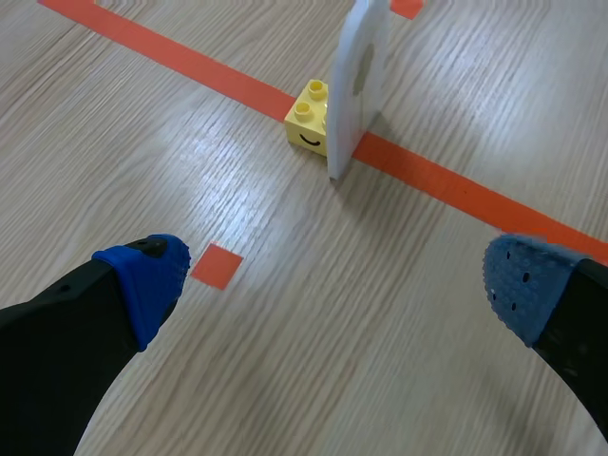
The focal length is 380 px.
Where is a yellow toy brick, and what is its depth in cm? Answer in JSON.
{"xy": [308, 128], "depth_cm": 19.4}
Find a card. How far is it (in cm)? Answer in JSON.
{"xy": [356, 85], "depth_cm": 16.4}
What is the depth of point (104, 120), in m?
0.223
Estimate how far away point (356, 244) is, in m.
0.190
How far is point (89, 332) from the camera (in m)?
0.076
